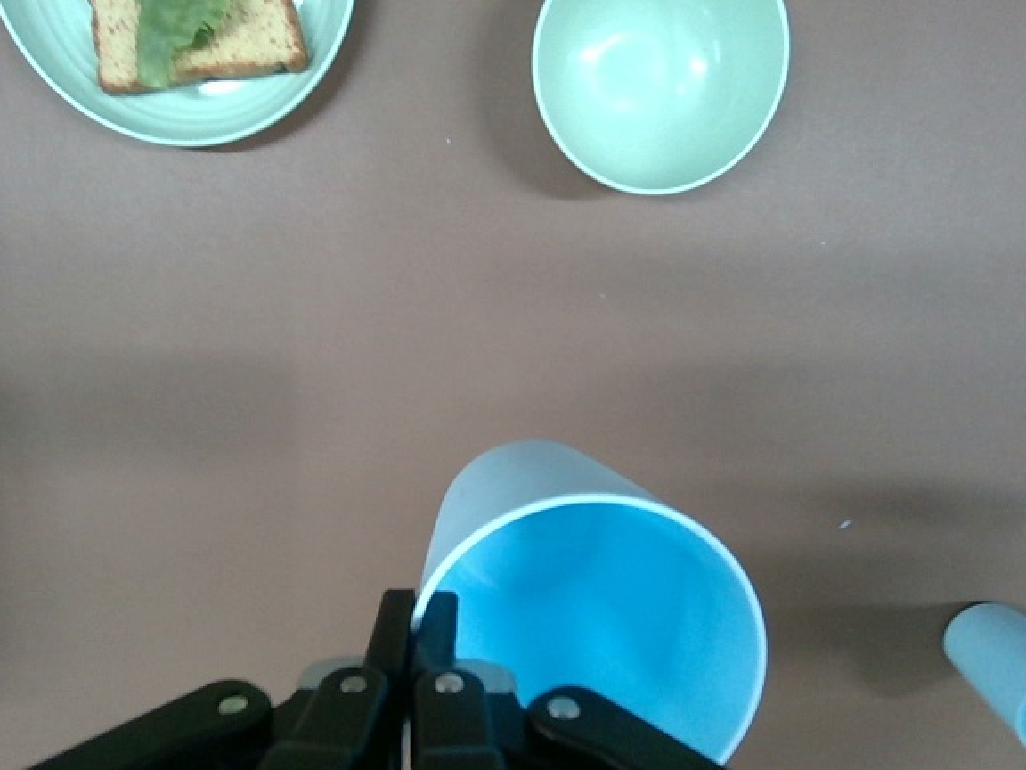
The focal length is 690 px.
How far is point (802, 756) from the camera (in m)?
0.545
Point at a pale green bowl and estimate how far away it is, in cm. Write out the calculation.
Location: (659, 57)
Edge pixels: (533, 76), (786, 76)
Apparent size = 786 - 533 = 253 px
Actual size ~ 13.3 cm
Distance = focal length * actual size / apparent size = 690 * 13.3 / 253 = 36.3 cm
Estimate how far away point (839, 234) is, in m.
0.439
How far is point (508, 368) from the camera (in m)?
0.454
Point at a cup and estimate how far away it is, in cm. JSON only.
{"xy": [588, 583], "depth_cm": 22.4}
